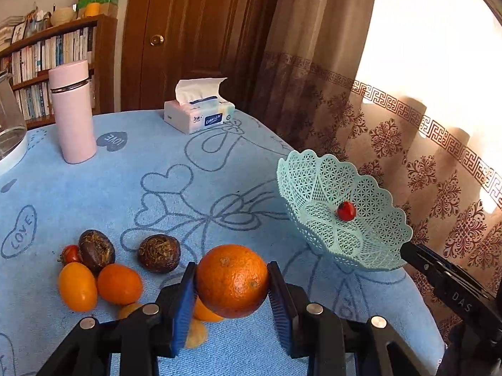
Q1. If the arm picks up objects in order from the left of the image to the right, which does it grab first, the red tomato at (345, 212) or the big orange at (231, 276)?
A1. The big orange

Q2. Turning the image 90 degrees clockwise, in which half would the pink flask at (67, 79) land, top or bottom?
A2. Top

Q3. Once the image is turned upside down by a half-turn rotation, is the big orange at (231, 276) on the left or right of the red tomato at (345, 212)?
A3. Right

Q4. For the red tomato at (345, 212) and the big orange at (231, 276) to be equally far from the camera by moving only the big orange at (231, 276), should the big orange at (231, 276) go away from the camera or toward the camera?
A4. Away from the camera

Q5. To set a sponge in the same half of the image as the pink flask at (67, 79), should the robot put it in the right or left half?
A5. Left

